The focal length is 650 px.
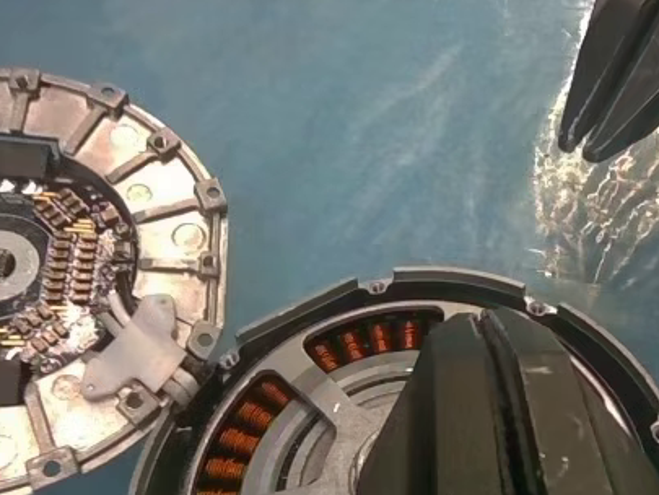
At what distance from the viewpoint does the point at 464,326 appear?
91 mm

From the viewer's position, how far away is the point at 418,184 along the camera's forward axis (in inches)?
8.40

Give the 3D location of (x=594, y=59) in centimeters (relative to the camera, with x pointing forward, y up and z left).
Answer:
(12.9, 3.9, -5.5)

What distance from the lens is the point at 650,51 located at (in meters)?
0.12

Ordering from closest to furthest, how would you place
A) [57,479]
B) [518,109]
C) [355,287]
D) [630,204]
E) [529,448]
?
[529,448], [57,479], [355,287], [630,204], [518,109]

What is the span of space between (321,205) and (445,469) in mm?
157

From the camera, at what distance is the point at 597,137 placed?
12.6cm

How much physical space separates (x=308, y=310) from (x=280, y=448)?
30 millimetres

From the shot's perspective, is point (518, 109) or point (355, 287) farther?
point (518, 109)

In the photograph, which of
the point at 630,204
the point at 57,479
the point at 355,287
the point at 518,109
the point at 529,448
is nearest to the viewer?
the point at 529,448

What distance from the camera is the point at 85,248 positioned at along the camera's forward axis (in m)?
0.14

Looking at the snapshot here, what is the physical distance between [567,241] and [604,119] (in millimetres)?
64

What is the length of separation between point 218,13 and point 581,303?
252 mm

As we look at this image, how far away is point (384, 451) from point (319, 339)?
6.0 centimetres

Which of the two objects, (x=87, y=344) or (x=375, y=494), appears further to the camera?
(x=87, y=344)

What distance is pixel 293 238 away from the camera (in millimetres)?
204

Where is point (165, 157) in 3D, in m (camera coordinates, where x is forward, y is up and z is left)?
(0.150, 0.020, 0.036)

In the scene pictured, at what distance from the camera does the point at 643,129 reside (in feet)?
0.40

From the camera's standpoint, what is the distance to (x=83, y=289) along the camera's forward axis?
137 mm

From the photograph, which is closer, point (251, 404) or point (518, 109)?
point (251, 404)

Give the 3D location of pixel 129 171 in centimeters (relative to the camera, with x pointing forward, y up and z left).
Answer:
(14.7, 1.6, 4.3)

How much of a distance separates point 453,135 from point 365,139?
0.106 feet

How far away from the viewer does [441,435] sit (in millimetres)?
66
